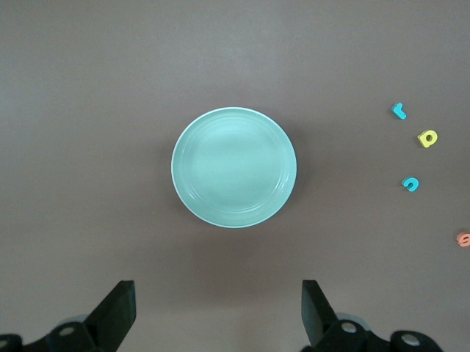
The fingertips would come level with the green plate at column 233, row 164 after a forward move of 0.307m.
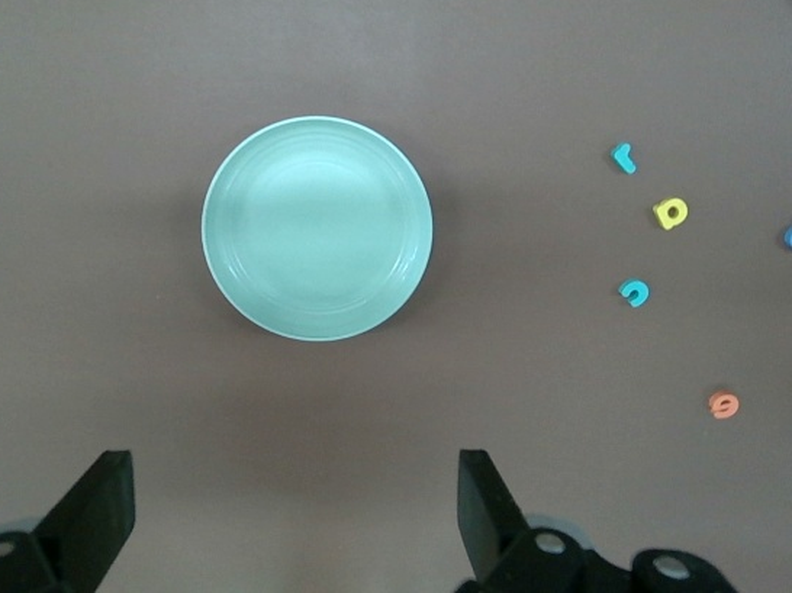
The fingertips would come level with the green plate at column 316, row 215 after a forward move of 0.338m.
